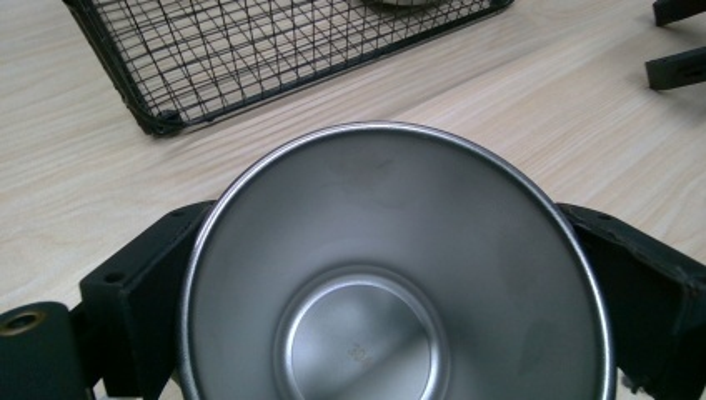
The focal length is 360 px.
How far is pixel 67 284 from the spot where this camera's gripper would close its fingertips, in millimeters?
161

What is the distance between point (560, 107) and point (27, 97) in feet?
1.180

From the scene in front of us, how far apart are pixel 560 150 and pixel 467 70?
9.0 centimetres

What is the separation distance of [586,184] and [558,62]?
0.393 ft

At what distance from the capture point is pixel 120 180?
0.203 m

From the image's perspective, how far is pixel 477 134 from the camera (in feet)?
0.787

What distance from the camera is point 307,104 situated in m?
0.243

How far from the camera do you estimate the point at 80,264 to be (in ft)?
0.580

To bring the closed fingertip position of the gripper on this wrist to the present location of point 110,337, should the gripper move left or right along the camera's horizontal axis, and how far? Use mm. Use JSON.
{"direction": "left", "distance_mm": 50}

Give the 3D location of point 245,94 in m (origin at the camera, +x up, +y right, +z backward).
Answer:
(0.071, -0.072, -0.241)

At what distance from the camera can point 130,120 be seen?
0.226 m

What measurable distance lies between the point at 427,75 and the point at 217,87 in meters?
0.148

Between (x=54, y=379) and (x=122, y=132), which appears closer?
(x=54, y=379)

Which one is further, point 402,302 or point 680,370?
point 402,302

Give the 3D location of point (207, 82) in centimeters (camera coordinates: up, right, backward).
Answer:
(8.1, -10.0, -24.7)

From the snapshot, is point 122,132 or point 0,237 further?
point 122,132

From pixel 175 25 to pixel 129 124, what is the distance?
4.01 inches

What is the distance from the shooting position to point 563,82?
274 mm

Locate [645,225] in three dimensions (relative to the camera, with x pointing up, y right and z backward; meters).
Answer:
(-0.015, 0.172, -0.211)

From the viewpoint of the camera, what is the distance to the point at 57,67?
0.246 meters

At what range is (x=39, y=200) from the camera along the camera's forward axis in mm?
193

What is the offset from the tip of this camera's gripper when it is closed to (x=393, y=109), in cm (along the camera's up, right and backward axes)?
(6.9, 1.8, -13.3)

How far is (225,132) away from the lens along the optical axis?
0.741 feet

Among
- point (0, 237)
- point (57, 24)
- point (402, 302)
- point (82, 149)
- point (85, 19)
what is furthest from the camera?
point (57, 24)

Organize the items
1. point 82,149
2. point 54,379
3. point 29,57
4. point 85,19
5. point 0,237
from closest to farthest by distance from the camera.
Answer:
point 54,379, point 85,19, point 0,237, point 82,149, point 29,57

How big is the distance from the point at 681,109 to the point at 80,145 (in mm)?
412

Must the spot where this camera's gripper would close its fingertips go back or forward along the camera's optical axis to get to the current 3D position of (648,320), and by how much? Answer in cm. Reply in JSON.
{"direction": "back", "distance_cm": 4.9}
